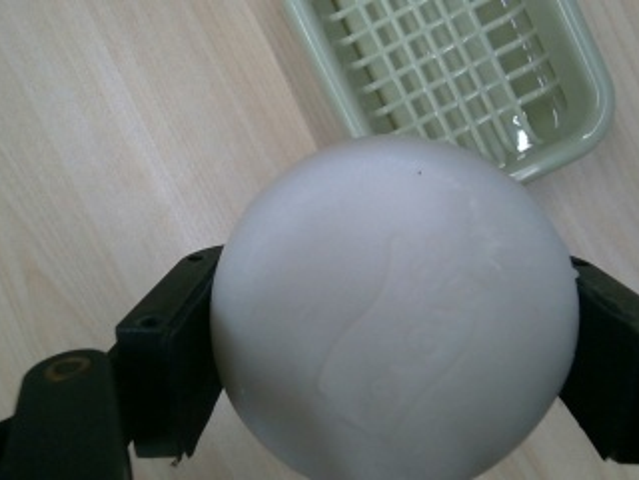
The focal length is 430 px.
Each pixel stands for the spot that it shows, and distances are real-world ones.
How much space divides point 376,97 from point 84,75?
0.402 ft

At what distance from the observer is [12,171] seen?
191 mm

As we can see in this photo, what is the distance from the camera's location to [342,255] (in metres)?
0.067

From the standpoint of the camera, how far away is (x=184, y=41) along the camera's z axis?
180 millimetres

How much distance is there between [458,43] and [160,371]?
0.509ft

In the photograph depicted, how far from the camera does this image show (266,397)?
72 millimetres

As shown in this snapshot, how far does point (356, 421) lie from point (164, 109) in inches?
6.23

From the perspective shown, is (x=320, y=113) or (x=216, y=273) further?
(x=320, y=113)

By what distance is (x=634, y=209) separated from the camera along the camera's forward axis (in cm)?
16.7

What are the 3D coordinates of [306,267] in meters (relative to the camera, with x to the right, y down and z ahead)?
(-0.002, 0.004, 0.068)

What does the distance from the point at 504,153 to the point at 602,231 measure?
0.167 ft

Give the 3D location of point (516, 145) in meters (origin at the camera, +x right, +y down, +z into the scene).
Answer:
(0.077, -0.037, 0.166)

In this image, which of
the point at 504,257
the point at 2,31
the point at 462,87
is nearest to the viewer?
the point at 504,257

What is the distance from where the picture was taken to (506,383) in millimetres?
66

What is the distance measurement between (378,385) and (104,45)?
0.606ft

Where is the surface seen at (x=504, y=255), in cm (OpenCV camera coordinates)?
(2.9, 0.2, 6.6)

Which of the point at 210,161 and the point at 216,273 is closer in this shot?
the point at 216,273

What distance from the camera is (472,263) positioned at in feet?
0.214

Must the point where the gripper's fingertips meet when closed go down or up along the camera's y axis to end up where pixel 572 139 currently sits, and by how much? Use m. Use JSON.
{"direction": "up", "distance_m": 0.042}

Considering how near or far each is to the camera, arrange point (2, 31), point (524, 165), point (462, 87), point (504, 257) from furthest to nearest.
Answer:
point (2, 31) > point (462, 87) > point (524, 165) > point (504, 257)

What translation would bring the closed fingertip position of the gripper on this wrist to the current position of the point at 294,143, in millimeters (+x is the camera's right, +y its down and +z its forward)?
(-23, -48, 67)

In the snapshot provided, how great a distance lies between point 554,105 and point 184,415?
0.161 m

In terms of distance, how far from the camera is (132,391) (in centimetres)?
6.8

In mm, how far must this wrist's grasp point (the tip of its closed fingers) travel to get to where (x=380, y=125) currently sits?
81

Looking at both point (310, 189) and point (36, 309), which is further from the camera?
point (36, 309)

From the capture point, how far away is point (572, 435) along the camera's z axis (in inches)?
6.90

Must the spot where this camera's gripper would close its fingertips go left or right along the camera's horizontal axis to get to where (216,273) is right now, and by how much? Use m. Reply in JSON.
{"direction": "left", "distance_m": 0.032}
